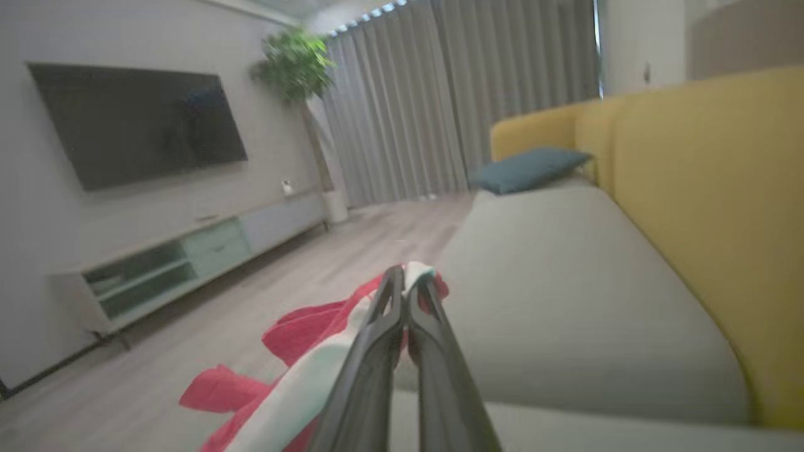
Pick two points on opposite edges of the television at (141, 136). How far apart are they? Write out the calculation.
Actual span ~ 74.2 cm
Endpoints: (128, 68), (150, 179)
Span in the image = sqrt((150 - 128)**2 + (179 - 68)**2) = 113 px
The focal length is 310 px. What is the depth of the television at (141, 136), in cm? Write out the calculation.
Depth = focal length * actual span / span in the image = 310 * 74.2 / 113 = 203.6 cm
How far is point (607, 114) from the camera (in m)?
1.306
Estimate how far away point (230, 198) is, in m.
2.620
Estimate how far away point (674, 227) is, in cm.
66.9
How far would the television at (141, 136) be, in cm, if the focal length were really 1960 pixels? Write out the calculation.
Depth = focal length * actual span / span in the image = 1960 * 74.2 / 113 = 1287.0 cm
